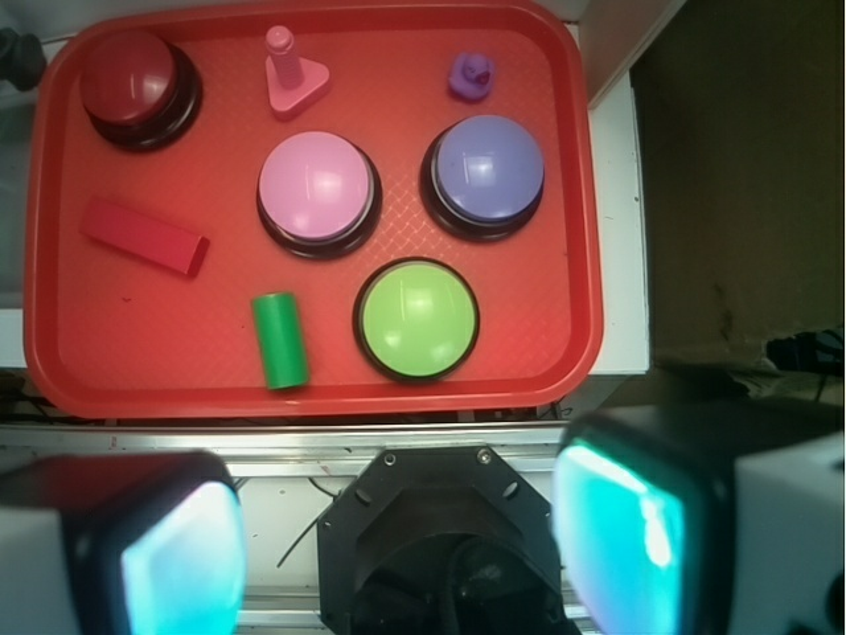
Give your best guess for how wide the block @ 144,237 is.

2.9 centimetres

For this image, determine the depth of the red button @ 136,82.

28.0 centimetres

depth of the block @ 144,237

29.3 centimetres

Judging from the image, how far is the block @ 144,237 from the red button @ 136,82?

10.6 centimetres

